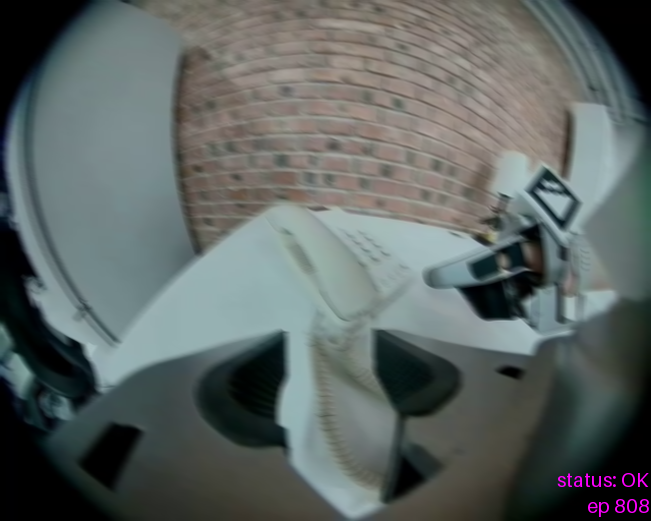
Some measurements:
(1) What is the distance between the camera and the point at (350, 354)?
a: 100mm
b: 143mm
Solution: b
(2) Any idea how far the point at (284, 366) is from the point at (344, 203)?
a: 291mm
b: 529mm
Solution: b
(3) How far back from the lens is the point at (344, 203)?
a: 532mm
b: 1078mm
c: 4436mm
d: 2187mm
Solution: a
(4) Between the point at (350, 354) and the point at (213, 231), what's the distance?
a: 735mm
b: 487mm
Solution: a
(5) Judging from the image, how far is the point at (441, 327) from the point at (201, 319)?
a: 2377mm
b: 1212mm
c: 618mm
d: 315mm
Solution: d
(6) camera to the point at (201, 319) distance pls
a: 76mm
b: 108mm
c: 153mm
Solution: c
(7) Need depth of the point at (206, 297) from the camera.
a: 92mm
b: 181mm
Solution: b
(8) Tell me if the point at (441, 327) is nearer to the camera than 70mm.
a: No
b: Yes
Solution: a
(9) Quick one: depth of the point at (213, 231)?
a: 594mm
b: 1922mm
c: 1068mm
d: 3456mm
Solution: a
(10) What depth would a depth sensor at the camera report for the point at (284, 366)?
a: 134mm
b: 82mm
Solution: b
